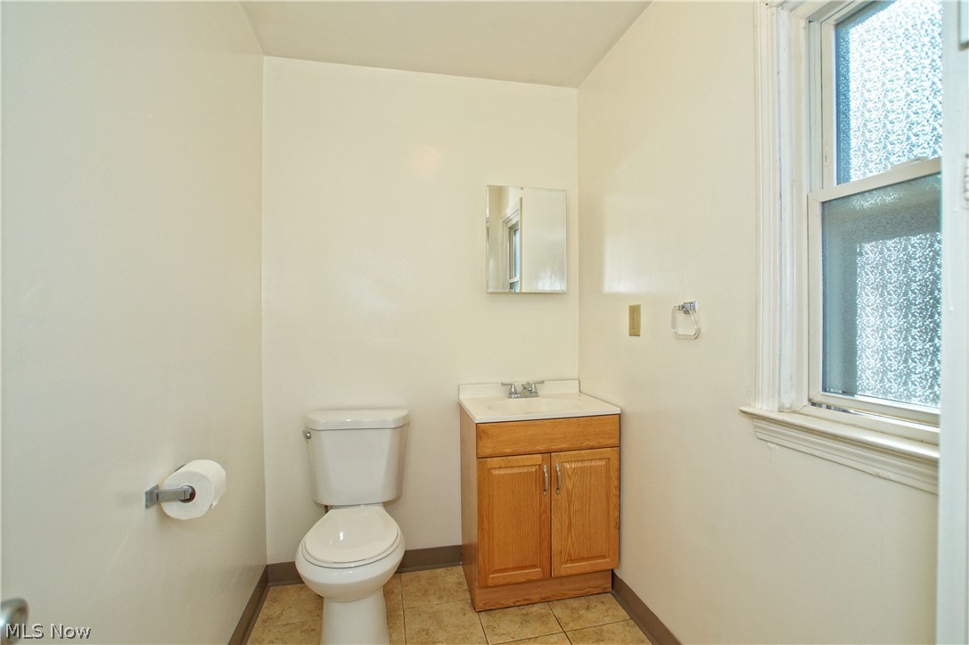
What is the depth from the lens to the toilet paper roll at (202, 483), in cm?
107.9
